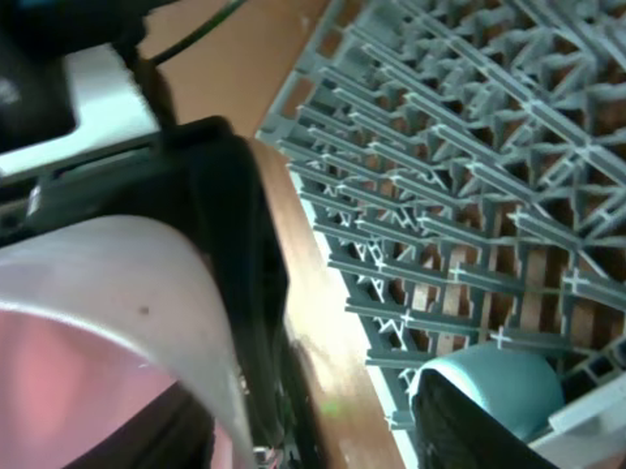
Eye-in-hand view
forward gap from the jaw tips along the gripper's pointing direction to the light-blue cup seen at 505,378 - 5 inches
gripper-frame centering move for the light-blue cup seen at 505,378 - right by 5 inches / down by 5 inches
